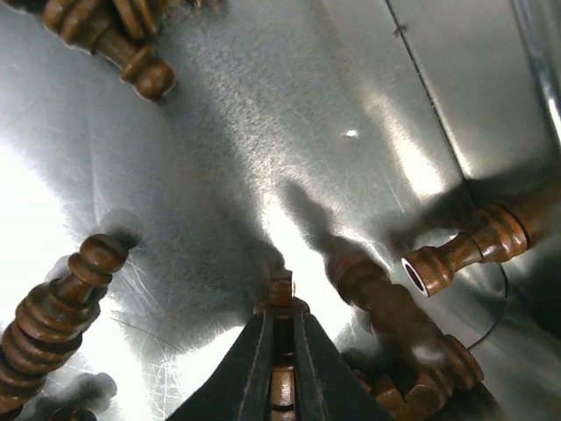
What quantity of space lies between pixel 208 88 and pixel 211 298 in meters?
0.062

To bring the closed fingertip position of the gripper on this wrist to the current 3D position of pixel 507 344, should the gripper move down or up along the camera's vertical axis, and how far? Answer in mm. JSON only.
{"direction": "down", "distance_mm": 19}

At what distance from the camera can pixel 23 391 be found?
0.087m

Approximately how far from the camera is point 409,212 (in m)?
0.112

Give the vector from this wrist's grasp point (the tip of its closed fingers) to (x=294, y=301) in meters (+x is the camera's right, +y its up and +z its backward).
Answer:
(0.003, 0.008, -0.003)

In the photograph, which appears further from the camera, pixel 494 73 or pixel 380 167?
pixel 380 167

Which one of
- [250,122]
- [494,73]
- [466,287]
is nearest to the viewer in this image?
[494,73]

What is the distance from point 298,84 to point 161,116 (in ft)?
0.128

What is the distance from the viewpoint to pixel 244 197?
0.333ft

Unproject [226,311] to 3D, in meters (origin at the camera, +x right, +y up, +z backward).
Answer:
(-0.017, -0.031, -0.108)

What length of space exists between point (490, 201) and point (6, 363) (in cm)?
14.0

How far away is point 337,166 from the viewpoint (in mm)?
105

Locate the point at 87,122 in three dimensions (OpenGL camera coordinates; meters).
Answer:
(-0.051, 0.024, -0.090)

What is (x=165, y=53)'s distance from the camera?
0.294ft

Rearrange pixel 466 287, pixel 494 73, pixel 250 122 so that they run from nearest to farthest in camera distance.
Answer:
pixel 494 73 < pixel 250 122 < pixel 466 287

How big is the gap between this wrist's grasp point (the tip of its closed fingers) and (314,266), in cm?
2.3

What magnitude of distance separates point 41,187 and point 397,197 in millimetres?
103

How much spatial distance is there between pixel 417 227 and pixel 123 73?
96 mm

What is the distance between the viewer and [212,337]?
0.356ft

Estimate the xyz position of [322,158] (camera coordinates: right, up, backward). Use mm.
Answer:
(12, 16, -103)

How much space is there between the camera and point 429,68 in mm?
99

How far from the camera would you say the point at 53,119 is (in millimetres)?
88

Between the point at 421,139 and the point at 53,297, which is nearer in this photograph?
the point at 53,297

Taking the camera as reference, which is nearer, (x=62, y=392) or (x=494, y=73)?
(x=494, y=73)

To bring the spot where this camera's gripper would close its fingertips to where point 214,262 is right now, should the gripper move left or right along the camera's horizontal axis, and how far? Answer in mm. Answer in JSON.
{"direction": "left", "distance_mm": 21}

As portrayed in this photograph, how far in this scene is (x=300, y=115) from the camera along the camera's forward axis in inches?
3.92

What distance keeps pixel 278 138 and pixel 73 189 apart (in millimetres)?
58
